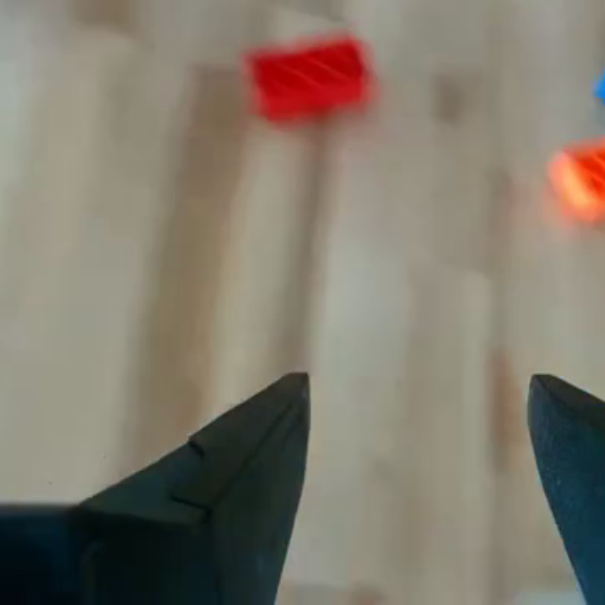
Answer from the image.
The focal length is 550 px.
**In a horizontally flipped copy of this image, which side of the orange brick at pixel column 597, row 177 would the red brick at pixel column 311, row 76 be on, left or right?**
Right.

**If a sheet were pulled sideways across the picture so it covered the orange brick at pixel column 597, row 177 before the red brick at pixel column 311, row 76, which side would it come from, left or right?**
Right.

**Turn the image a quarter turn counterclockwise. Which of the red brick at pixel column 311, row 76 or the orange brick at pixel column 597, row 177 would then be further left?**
The red brick.

